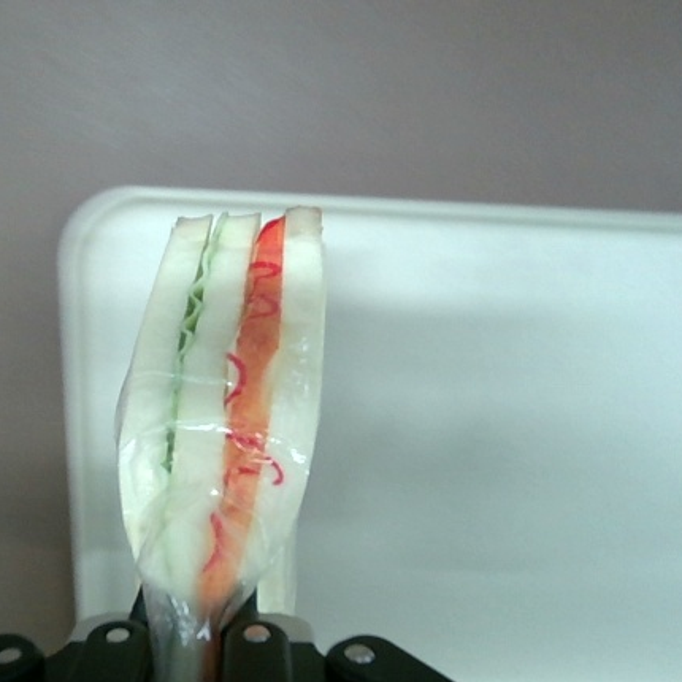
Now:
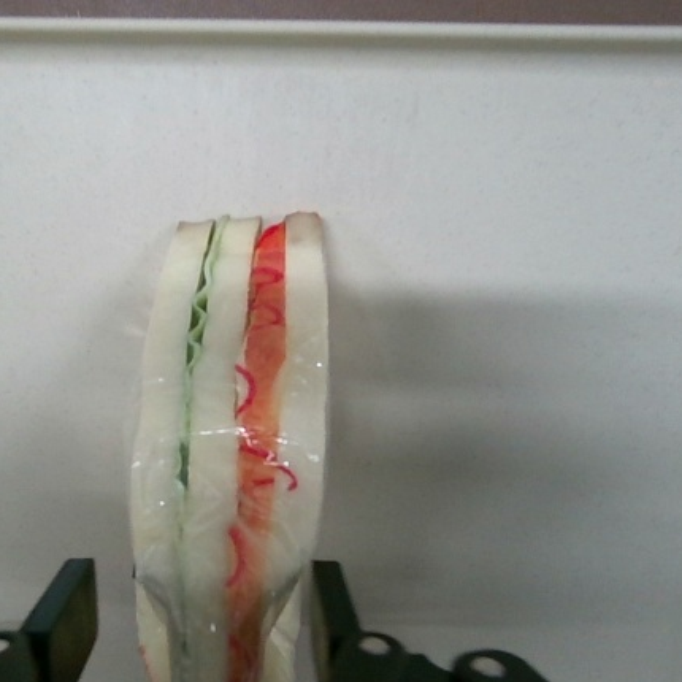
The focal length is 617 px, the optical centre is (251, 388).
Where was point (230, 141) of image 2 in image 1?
[463, 275]
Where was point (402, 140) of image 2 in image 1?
[577, 277]
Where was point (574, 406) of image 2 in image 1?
[676, 452]
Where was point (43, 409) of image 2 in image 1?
hidden
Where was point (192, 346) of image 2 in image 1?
moved
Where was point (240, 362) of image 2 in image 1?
moved
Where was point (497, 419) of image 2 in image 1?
[622, 461]
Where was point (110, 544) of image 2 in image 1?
[336, 553]
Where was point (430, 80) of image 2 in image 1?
[600, 240]
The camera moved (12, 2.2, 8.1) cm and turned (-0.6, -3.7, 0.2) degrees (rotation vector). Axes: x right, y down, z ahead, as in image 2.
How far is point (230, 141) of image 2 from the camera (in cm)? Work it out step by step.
Match in image 1: (463, 275)
Lens distortion: small
Corrected for the turn = (463, 275) rotated by (0.6, 3.7, -0.2) degrees = (509, 265)
Parallax in x = 509 - 230 = 279 px
Pixels from centre = 509 - 251 = 258 px
Depth = (focal length × move right - pixels from centre × move ahead) / parallax = (617 × 12 - 258 × 8.1) / 279 = (7404 - 2089.8) / 279 = 5314.2 / 279 = 19.0 cm
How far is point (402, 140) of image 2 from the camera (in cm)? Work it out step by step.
Match in image 1: (577, 277)
Lens distortion: small
Corrected for the turn = (577, 277) rotated by (0.6, 3.7, -0.2) degrees = (630, 265)
Parallax in x = 630 - 402 = 228 px
Pixels from centre = 630 - 251 = 379 px
Depth = (focal length × move right - pixels from centre × move ahead) / parallax = (617 × 12 - 379 × 8.1) / 228 = (7404 - 3069.9) / 228 = 4334.1 / 228 = 19.0 cm
